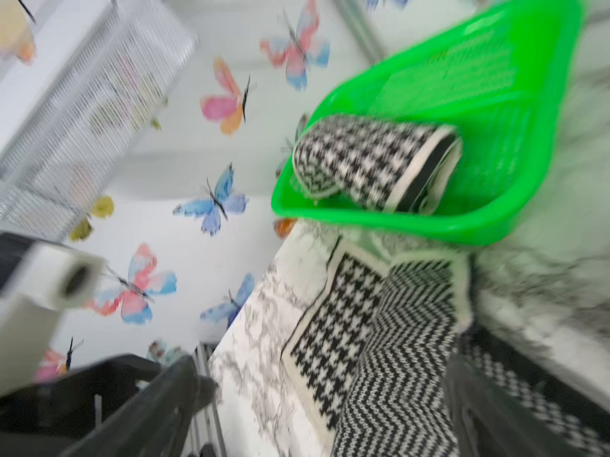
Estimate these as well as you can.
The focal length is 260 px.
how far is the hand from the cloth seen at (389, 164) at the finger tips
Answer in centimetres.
25.0 centimetres
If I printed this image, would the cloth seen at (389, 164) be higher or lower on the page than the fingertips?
higher
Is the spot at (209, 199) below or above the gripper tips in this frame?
above
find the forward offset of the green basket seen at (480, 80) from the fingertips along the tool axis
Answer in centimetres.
31.7 centimetres
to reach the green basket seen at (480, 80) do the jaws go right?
yes
